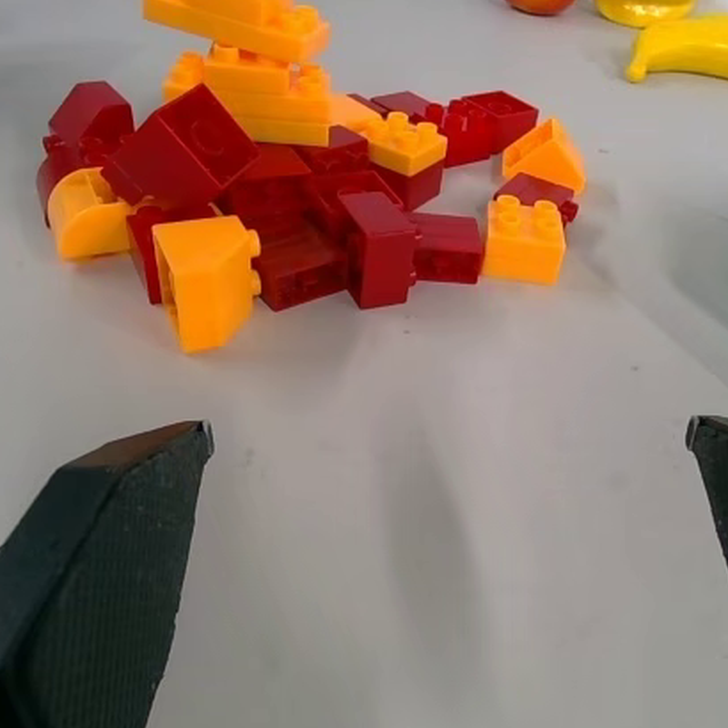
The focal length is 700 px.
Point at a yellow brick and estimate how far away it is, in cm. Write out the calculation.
Location: (524, 235)
Edges: (489, 236), (565, 243)
Apparent span = √((565 - 489)² + (243 - 236)²) = 76 px
Actual span ≈ 3.0 cm
Depth = focal length × actual span / apparent span = 700 × 3.0 / 76 = 27.6 cm
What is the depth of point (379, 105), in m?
0.358
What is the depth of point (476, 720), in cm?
15.0
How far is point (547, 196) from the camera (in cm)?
30.6
